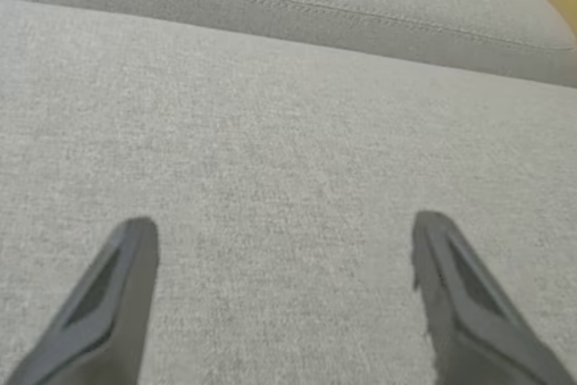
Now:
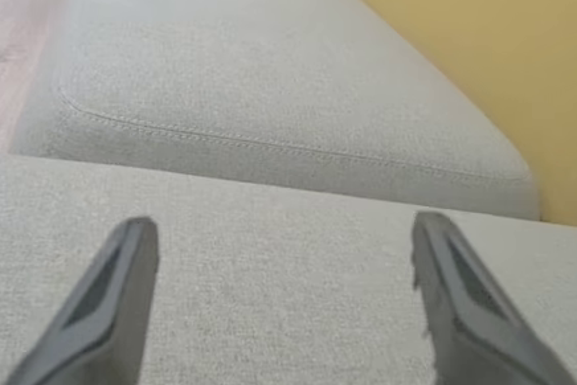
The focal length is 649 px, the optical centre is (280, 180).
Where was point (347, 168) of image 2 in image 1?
[376, 30]
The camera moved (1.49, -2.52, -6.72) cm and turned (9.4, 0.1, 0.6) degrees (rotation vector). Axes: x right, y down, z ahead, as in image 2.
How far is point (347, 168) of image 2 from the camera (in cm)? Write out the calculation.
Same point in image 1: (376, 30)
Lens distortion: small
Without the rotation = (376, 30) rotated by (-9.4, -0.1, -0.6) degrees = (372, 138)
Parallax in y = 138 - 168 = -30 px
Pixels from centre = 138 - 180 = -42 px
Depth = (focal length * move down - pixels from centre * move ahead) / parallax = (649 * (-2.52) - (-42) * (-6.72)) / (-30) = (-1635.48 - 282.24) / (-30) = -1917.72 / (-30) = 63.9 cm
